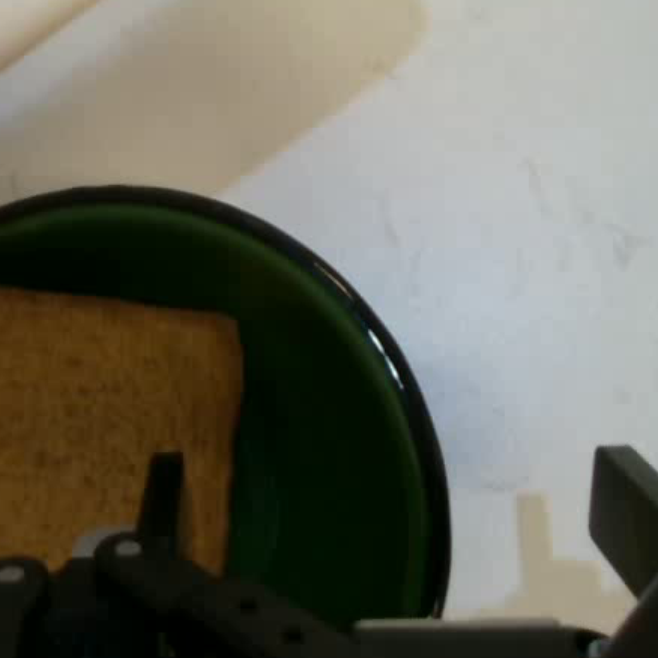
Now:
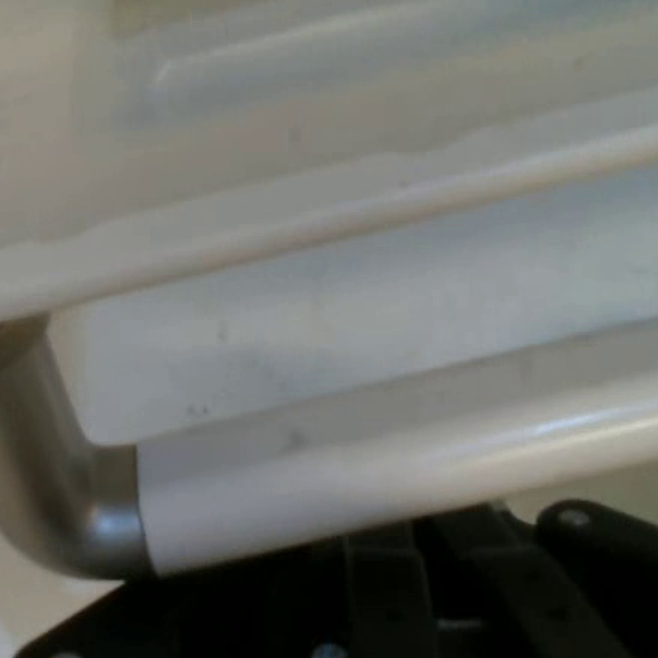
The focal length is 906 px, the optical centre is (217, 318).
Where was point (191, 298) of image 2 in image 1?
out of view
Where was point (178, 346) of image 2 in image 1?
out of view
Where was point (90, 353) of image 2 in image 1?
out of view
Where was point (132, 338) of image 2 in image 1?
out of view
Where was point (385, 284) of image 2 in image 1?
out of view
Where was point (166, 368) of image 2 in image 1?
out of view
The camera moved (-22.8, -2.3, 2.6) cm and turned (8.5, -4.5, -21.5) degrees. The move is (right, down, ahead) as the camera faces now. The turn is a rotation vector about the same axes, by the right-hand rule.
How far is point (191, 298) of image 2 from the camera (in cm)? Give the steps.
Match in image 1: out of view, so can't triangulate
Estimated depth ~ 29.5 cm
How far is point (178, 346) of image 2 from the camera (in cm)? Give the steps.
Match in image 1: out of view, so can't triangulate
Estimated depth ~ 29.0 cm
